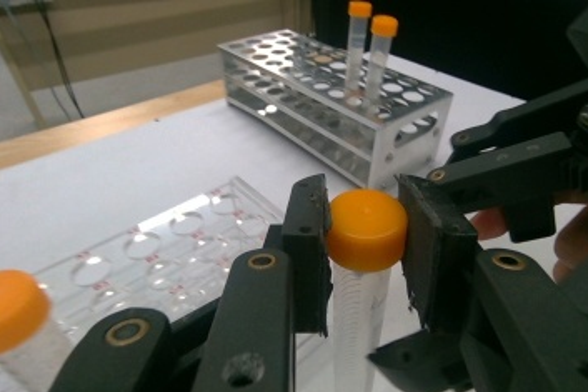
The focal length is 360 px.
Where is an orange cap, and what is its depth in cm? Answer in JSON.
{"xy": [9, 301], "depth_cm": 9.4}
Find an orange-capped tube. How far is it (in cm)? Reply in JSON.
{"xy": [360, 269], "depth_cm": 9.0}
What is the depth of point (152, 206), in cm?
30.1
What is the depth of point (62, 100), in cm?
135.8
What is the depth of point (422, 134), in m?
0.32
